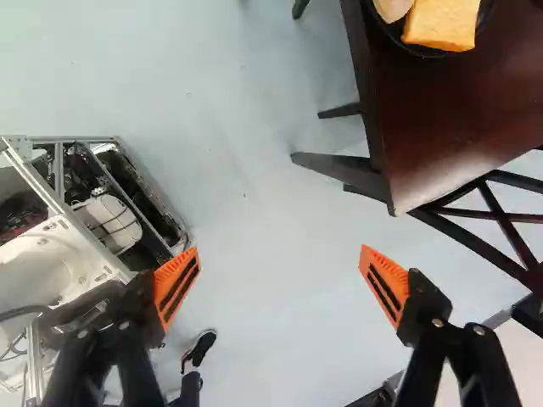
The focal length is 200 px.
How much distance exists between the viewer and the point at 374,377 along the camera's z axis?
5.926 feet

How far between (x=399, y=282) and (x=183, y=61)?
3.343ft

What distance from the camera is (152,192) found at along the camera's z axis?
0.885 meters

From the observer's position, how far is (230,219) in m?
1.046

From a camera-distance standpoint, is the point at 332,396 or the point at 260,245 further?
the point at 332,396

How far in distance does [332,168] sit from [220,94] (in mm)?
598

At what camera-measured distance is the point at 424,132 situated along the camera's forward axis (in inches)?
13.47

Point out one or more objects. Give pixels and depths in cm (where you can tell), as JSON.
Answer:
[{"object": "dark plate", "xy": [417, 51], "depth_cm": 28.1}, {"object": "bun", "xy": [392, 8]}, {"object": "orange-yellow bread slice", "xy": [445, 20], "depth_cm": 25.9}]

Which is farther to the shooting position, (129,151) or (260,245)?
(260,245)

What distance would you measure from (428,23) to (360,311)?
1616 millimetres

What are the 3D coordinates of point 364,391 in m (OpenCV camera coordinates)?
(0.785, 1.674, 1.846)

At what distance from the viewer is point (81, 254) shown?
1.514 ft

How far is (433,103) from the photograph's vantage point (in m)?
0.330

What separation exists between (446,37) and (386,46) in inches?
3.08

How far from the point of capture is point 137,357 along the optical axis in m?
0.091

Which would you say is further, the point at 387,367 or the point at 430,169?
the point at 387,367

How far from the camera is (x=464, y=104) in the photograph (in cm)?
34.3

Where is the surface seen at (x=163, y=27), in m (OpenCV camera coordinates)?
(-0.433, -0.683, 0.740)
